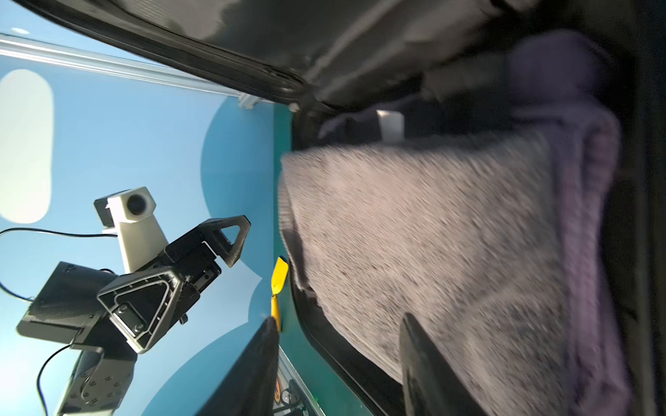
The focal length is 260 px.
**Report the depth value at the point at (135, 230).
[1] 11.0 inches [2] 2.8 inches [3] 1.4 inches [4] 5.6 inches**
1

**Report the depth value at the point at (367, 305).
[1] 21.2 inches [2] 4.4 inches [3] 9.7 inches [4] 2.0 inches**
3

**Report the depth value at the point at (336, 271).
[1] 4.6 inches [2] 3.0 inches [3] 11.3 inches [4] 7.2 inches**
3

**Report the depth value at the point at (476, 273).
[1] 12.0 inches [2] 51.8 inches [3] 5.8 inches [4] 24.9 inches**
3

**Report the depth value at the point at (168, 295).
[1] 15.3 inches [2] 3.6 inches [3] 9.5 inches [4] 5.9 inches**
3

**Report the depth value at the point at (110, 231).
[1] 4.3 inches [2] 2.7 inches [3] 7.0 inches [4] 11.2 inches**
4

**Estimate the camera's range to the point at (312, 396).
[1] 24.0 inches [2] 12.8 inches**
1

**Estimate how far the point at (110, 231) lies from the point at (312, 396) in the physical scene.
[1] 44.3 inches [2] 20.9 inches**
2

